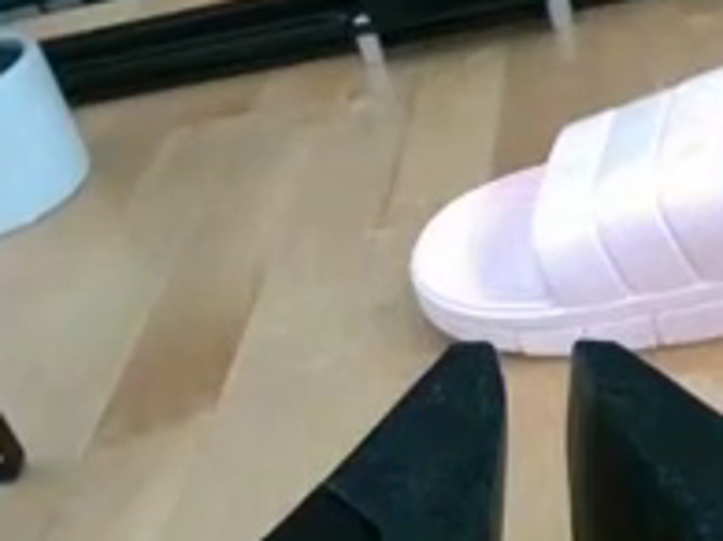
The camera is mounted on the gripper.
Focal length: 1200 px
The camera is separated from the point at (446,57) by 67.2 centimeters.
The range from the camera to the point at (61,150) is 65.5 centimeters.
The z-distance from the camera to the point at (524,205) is 45.3 centimeters.
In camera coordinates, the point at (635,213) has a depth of 39.4 centimeters.
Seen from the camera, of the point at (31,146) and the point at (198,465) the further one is the point at (31,146).
